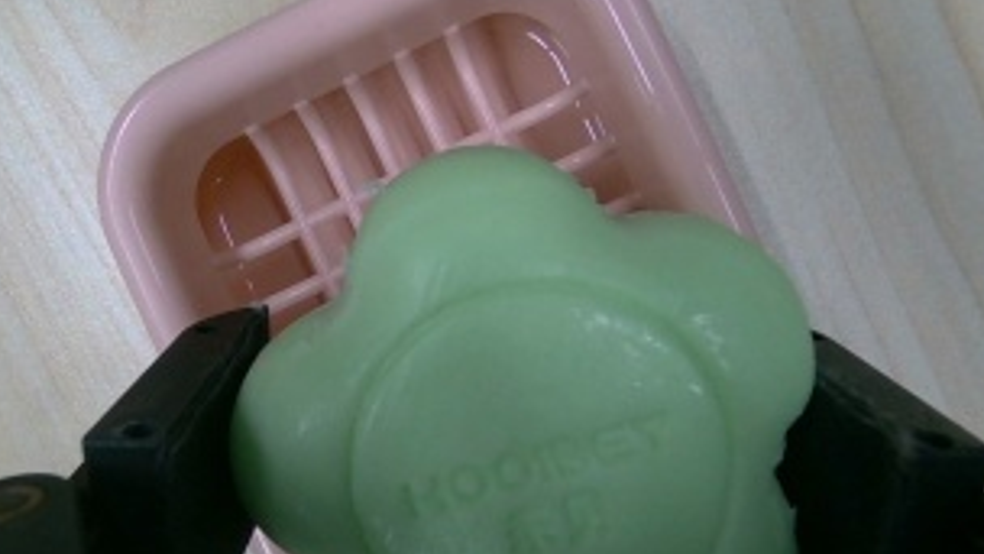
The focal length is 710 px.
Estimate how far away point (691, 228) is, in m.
0.071
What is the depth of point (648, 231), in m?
0.069
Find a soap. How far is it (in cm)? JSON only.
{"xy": [509, 422], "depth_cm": 6.5}
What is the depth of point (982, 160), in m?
0.123
